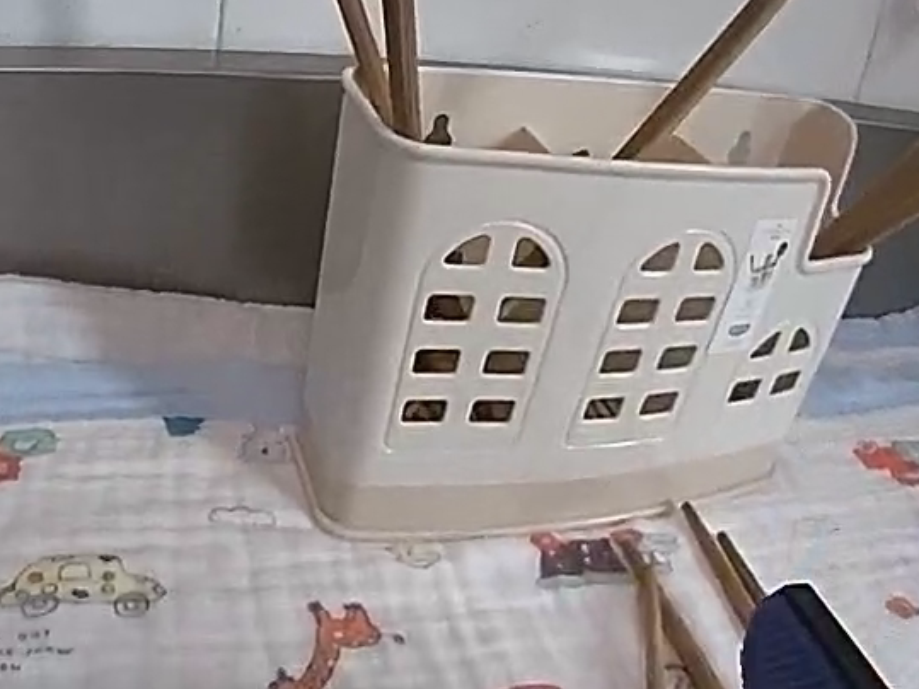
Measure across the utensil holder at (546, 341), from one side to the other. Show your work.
True size ~ 15.4 cm
Edges: (573, 523), (600, 79)
Size in pixels = sqrt((600 - 573)**2 + (523 - 79)**2) = 445 px
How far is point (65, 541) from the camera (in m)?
0.322
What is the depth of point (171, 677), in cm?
28.2
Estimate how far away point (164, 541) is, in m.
0.328
